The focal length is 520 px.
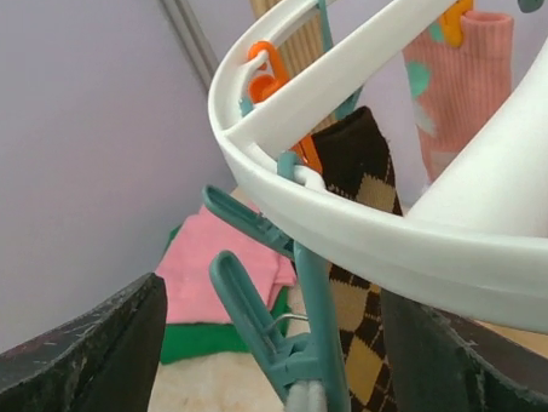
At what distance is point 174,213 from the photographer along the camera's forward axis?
89.4 centimetres

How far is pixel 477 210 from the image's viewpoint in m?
0.142

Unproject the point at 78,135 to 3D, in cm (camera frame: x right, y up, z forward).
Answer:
(-27.5, 9.9, 74.2)

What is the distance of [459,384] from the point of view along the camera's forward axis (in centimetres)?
8.4

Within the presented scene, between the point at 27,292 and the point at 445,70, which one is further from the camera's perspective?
the point at 27,292

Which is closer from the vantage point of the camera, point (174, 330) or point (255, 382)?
point (255, 382)

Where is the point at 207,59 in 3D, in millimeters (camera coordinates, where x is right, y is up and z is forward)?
(-105, 232, 838)

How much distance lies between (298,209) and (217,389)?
1.854 feet

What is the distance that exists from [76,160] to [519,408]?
759 millimetres

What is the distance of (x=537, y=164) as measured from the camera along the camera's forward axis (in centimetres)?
15.0

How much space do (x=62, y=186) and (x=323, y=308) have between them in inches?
26.45

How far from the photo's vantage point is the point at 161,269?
0.774m

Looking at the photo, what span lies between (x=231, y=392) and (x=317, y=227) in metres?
0.557

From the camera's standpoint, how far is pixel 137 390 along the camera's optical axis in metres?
0.118

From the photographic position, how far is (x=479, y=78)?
0.337 m

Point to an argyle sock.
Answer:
(364, 337)

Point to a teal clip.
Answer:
(306, 328)

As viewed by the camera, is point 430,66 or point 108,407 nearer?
point 108,407

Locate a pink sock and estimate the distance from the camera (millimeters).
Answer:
(463,74), 343 millimeters

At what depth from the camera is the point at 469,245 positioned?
10.2cm
